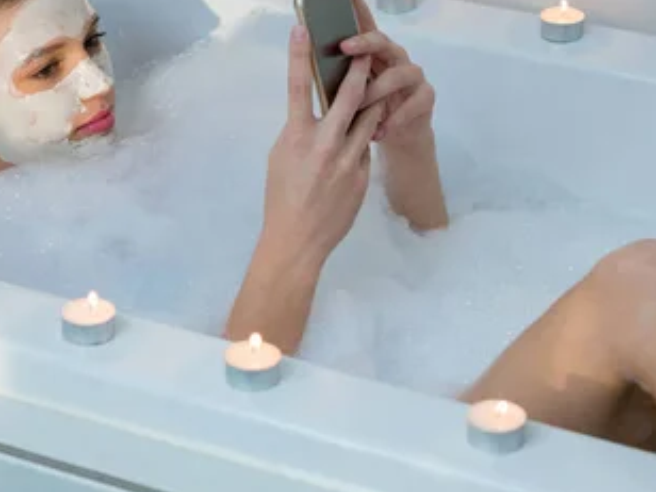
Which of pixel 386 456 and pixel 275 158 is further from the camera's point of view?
pixel 275 158

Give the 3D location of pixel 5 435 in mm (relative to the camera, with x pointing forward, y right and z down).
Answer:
(1648, -259, 153)

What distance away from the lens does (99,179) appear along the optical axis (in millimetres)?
2210

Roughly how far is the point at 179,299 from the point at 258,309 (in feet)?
0.78

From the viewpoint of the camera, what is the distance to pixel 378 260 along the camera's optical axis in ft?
7.04

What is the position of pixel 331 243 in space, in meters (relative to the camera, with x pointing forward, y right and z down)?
(1.91, 0.00, 0.00)

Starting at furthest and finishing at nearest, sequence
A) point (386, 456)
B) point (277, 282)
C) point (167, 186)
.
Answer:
1. point (167, 186)
2. point (277, 282)
3. point (386, 456)

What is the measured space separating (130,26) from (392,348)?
66 centimetres

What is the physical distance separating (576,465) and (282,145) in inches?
18.9

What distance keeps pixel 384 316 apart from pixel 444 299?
0.26 ft

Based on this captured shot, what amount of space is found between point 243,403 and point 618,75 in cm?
76

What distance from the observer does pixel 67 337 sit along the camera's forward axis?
66.9 inches

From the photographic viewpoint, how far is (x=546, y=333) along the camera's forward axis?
1764mm

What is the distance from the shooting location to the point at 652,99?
2196mm

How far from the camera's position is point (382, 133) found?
2043 millimetres

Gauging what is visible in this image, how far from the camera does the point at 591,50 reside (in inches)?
88.7

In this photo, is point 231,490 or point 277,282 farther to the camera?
point 277,282

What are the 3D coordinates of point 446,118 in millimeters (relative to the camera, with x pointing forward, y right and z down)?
(2312, 132, -143)

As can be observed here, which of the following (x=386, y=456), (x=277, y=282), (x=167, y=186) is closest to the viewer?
(x=386, y=456)

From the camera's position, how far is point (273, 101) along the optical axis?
7.71ft

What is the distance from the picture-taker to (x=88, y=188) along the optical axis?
7.20 ft

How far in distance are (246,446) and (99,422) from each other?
129 mm
